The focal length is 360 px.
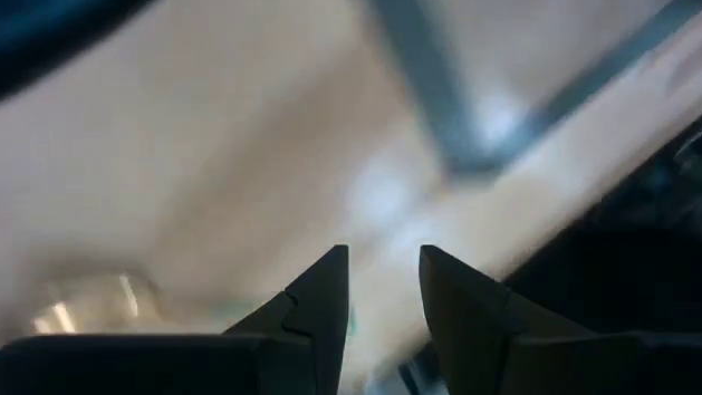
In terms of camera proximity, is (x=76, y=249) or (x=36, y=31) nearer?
(x=36, y=31)

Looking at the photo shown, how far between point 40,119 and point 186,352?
4.39 inches

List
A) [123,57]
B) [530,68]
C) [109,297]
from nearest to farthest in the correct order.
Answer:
[123,57], [109,297], [530,68]

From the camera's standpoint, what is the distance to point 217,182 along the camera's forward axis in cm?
14.2

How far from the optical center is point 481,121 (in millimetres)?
187

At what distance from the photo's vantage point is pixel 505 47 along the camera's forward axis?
0.168 meters

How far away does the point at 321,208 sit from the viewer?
172 mm

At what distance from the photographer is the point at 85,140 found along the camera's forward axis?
0.115 m

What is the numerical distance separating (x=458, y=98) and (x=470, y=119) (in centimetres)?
1.7

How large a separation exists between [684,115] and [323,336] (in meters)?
0.363

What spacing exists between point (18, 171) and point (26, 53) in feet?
0.121

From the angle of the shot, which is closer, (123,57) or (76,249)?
(123,57)

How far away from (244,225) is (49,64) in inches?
3.34

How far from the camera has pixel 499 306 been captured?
6.7 centimetres

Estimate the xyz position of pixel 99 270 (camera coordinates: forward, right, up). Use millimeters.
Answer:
(140, -98, -28)

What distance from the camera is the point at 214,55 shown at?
0.118 m

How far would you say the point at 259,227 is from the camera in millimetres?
162

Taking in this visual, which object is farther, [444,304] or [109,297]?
[109,297]

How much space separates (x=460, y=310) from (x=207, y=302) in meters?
0.137

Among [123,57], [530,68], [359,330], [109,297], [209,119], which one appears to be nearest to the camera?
[123,57]

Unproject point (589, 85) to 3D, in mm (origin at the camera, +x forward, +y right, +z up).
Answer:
(211, 141, 66)

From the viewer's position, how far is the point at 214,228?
0.500 feet

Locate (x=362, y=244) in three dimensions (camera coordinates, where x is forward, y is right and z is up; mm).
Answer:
(199, 6, -26)
